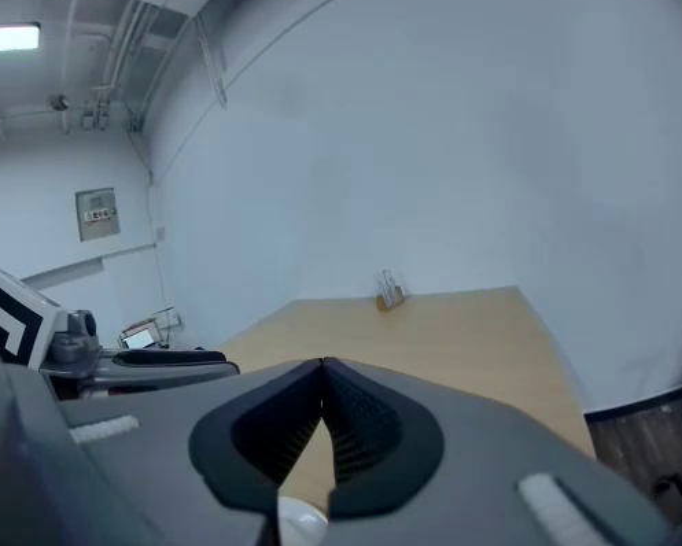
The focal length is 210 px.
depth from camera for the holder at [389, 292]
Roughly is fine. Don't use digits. Sixty-seven centimetres.
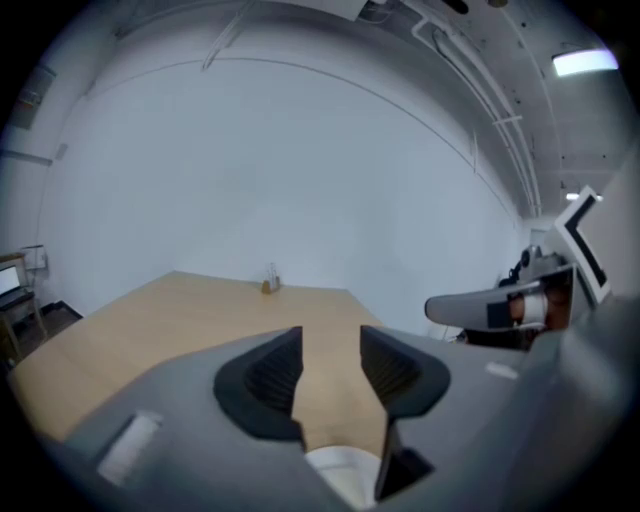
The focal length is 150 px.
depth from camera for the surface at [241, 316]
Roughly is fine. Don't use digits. Forty centimetres.
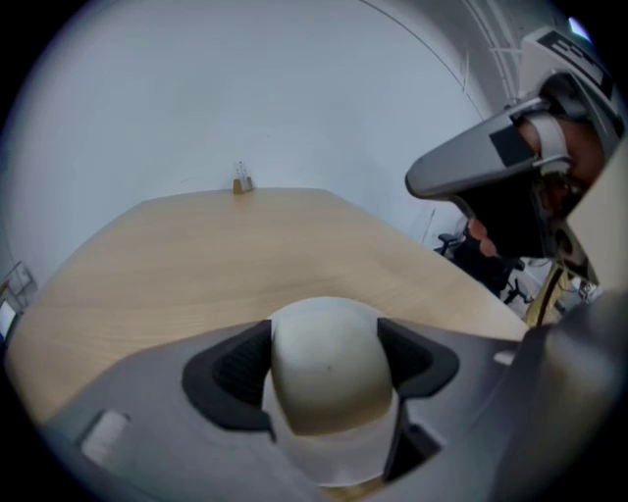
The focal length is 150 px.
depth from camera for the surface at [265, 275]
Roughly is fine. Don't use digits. Nineteen centimetres.
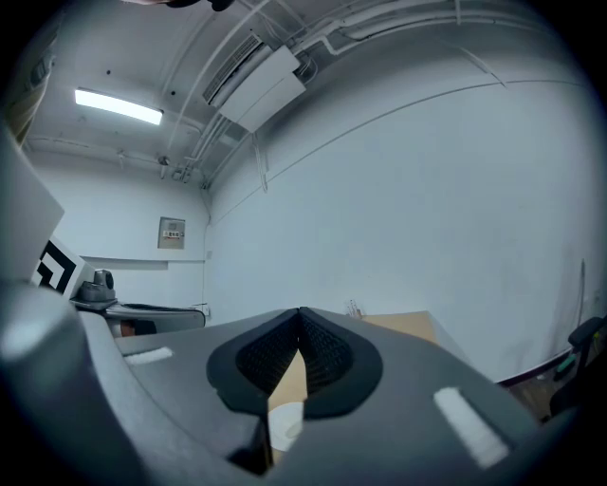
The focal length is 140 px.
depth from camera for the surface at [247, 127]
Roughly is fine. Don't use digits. One hundred thirty-two centimetres.
